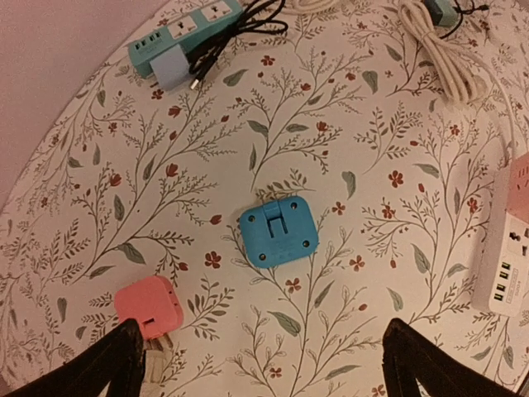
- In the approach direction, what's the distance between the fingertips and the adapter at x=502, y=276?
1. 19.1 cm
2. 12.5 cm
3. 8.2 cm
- 3
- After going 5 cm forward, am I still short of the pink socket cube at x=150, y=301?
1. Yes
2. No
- 1
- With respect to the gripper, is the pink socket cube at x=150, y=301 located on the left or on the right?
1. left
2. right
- 1
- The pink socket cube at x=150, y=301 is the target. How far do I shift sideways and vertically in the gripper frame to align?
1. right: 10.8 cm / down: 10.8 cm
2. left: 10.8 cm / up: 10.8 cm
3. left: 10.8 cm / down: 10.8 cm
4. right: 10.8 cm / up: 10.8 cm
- 3
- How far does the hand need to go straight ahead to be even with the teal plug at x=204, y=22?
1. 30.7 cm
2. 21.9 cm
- 1
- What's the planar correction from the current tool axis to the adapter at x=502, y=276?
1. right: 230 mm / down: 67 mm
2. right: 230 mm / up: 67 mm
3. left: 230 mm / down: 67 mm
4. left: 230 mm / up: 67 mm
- 1
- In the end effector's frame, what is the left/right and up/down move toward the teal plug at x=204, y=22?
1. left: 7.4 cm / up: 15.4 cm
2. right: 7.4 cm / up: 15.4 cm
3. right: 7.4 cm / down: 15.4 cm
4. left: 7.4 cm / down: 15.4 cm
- 1
